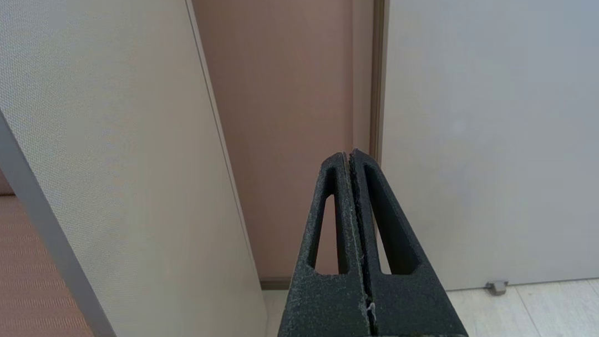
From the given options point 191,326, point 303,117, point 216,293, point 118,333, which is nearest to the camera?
point 118,333

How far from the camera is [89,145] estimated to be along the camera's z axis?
0.902 ft

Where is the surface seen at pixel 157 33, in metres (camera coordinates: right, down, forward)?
(-0.151, -0.143, 0.393)

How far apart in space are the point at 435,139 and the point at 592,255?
54.8 centimetres

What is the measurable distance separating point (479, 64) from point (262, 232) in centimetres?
58.1

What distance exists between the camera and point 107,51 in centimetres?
30.1

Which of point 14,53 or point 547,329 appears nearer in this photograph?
point 14,53

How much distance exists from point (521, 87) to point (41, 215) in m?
0.66

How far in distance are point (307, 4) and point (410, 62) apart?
0.19 m

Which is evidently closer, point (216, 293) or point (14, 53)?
point (14, 53)

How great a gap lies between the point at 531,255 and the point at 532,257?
1.1cm

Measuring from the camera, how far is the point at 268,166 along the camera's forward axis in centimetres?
75.7

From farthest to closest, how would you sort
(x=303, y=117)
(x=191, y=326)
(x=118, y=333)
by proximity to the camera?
1. (x=303, y=117)
2. (x=191, y=326)
3. (x=118, y=333)

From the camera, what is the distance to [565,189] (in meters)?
0.70

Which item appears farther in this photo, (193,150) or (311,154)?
(311,154)

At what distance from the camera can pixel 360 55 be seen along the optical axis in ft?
1.97

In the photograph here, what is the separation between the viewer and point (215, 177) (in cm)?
56.7

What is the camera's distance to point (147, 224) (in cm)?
35.4

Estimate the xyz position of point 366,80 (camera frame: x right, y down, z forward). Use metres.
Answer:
(0.116, -0.150, 0.620)

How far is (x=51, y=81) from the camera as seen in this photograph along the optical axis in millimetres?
239

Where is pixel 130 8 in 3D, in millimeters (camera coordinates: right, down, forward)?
(-153, -146, 338)

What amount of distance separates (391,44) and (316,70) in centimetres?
13.8

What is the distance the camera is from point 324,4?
1.899 feet
